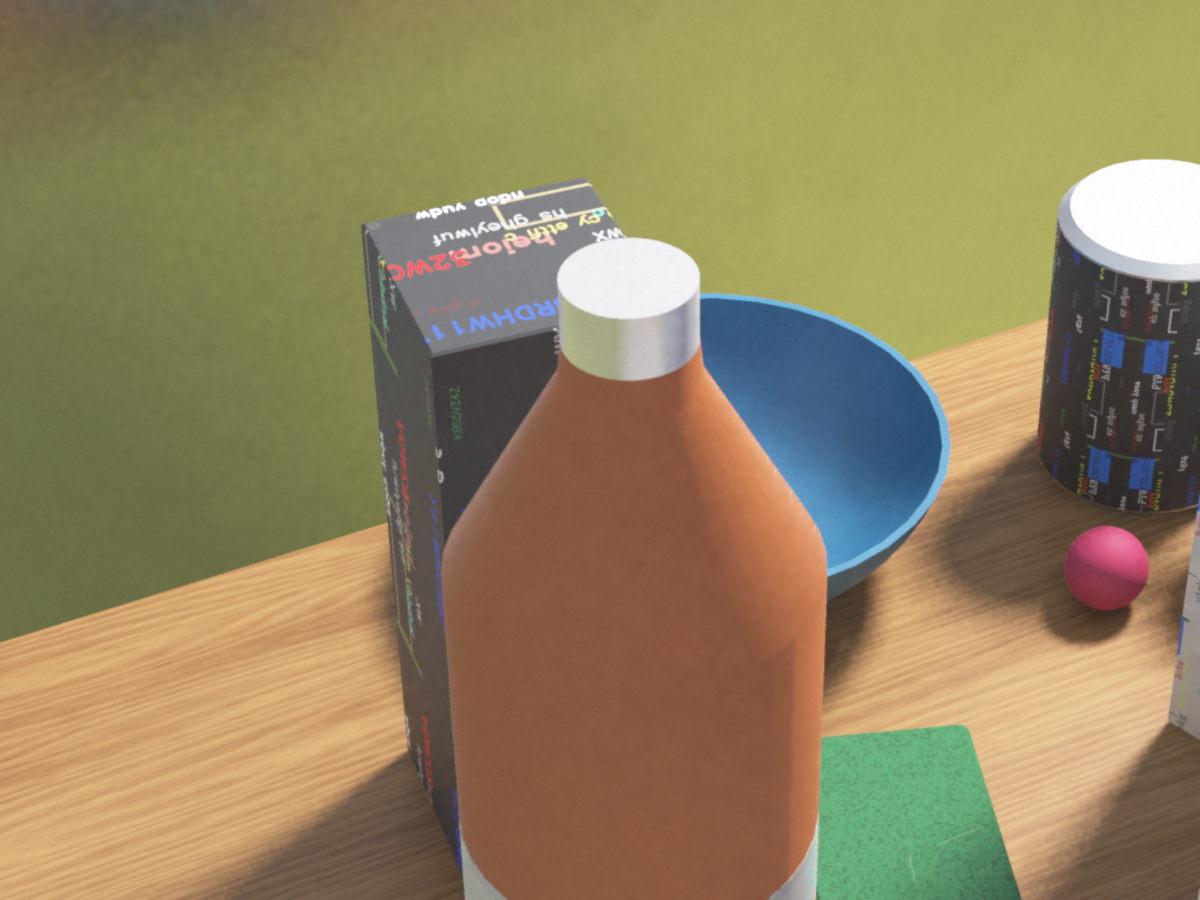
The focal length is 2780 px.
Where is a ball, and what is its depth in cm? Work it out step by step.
Pixel: (1106, 568)
Edges: (1076, 538), (1136, 597)
Span in the image = √((1136 - 1076)² + (597 - 538)²) = 84 px
Real span ≈ 2.9 cm
Distance from the camera = focal length · real span / span in the image = 2780 · 2.9 / 84 = 96.0 cm
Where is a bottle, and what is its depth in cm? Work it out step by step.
Pixel: (635, 622)
Edges: (442, 569), (826, 569)
Span in the image = 826 - 442 = 384 px
Real span ≈ 8.7 cm
Distance from the camera = focal length · real span / span in the image = 2780 · 8.7 / 384 = 63.0 cm
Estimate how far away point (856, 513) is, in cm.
99.5
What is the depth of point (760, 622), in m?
0.61
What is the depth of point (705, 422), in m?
0.60
